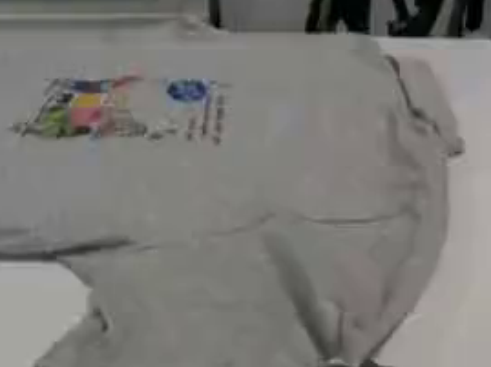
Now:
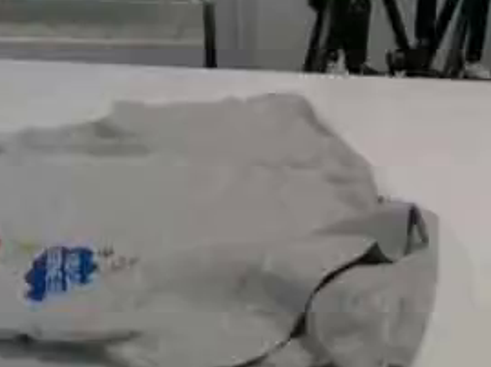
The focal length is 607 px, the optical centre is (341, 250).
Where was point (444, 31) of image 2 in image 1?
out of view
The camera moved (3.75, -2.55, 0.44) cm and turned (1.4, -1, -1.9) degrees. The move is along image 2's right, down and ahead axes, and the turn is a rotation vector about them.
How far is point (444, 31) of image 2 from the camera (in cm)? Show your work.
Match in image 1: out of view, so can't triangulate
Depth ≈ 119.5 cm
